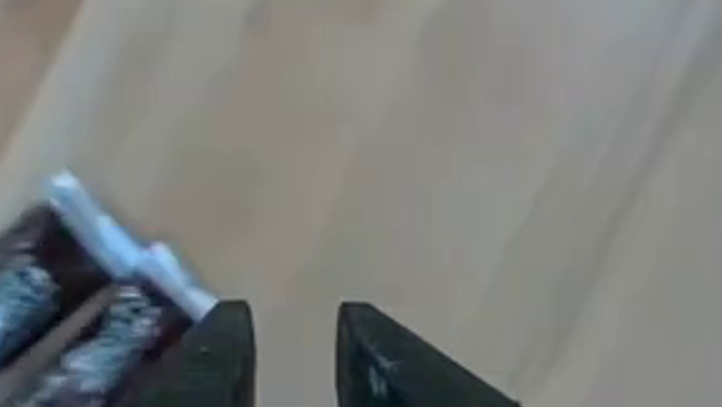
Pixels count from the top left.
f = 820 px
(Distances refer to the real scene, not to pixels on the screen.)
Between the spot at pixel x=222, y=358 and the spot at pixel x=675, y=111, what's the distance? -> Approximately 17.8 centimeters.
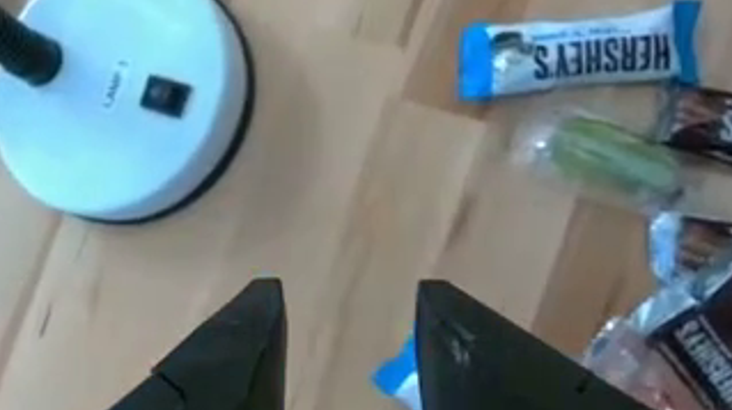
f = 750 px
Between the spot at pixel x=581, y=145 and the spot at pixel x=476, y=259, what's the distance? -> Approximately 6.3 centimeters.
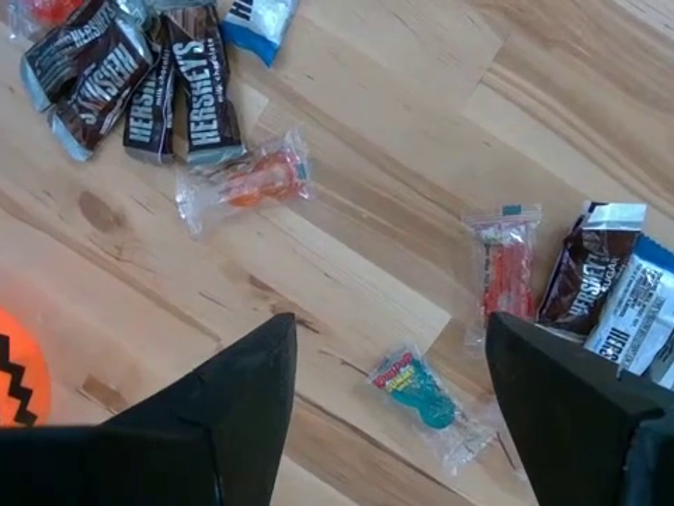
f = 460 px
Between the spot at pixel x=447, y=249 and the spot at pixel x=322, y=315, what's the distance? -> Approximately 7.9 centimeters.
